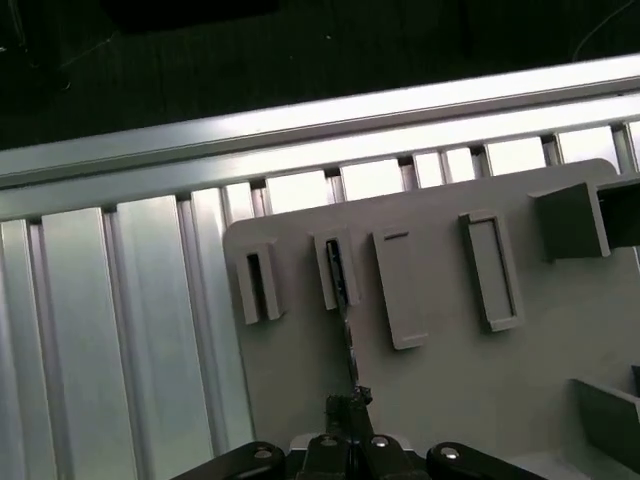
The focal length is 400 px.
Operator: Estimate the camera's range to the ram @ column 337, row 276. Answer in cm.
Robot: 17.6 cm
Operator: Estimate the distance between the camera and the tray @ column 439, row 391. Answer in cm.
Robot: 19.8 cm
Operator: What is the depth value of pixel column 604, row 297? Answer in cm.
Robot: 20.2 cm
